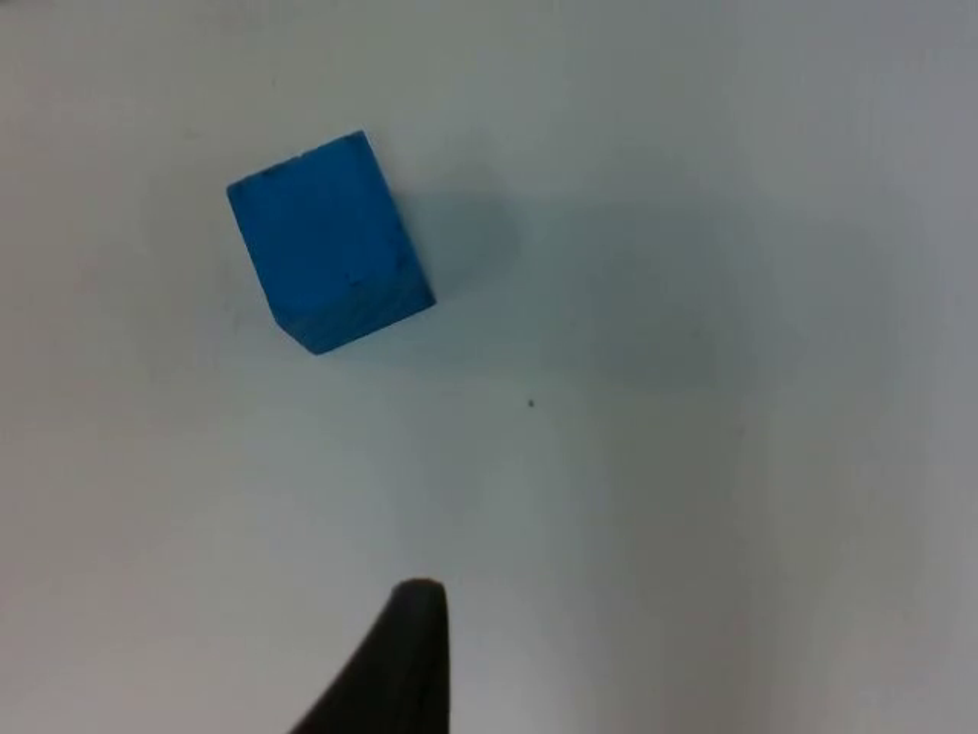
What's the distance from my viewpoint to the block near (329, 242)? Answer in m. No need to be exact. It's about 0.30 m away.
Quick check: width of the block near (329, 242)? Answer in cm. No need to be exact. About 5 cm across.
